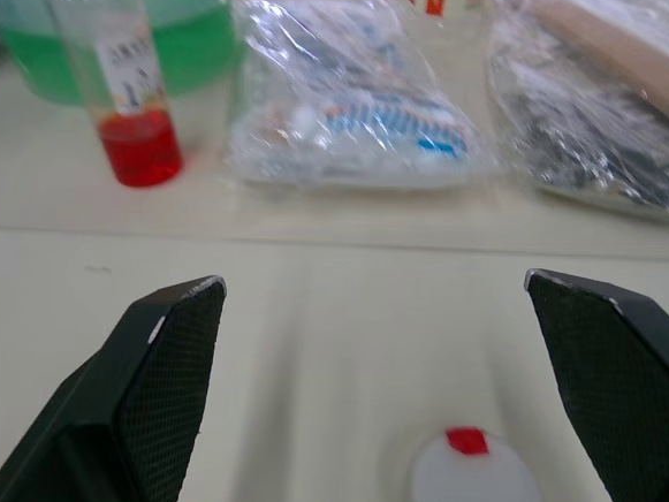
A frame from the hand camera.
> Work out how far the spot at (241, 120) is from the camera's viewpoint. (Unit: millimeters)
210
> whats closer to the camera the cap @ (477, 487) or the spot at (653, 226)
cap @ (477, 487)
> Out of the spot at (191, 242) and the spot at (183, 303), which one is the farther away?
spot at (191, 242)
> Let me know the depth of the spot at (202, 320). (Unit: millimeters)
83
> The spot at (580, 106) is how far from the camera? (Unit: millimeters)
241
> What's the straight distance from the spot at (653, 226) over to the cap @ (477, 487)? (Unit: millimeters)
164
